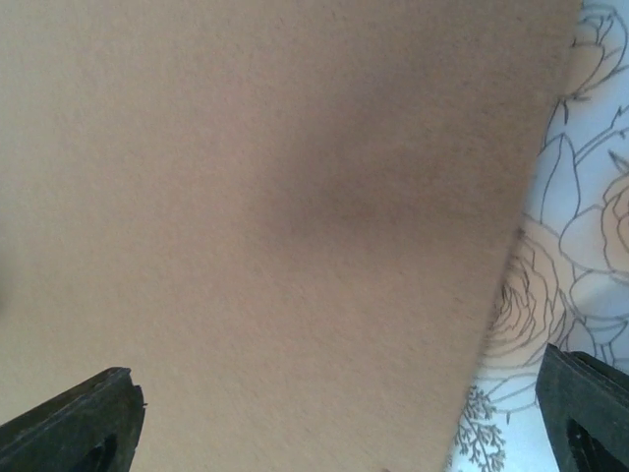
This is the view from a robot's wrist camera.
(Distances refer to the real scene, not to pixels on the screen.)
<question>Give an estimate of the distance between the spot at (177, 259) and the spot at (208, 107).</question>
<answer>6cm</answer>
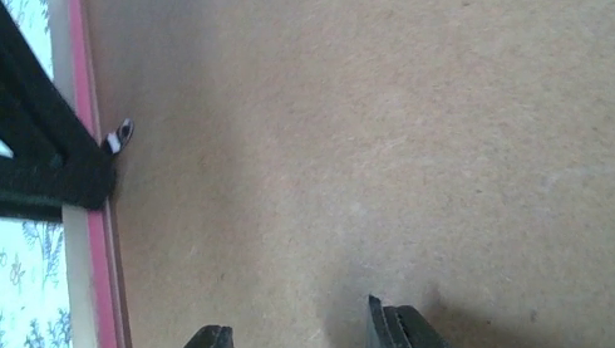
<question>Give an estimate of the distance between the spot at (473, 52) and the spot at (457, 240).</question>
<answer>4cm</answer>
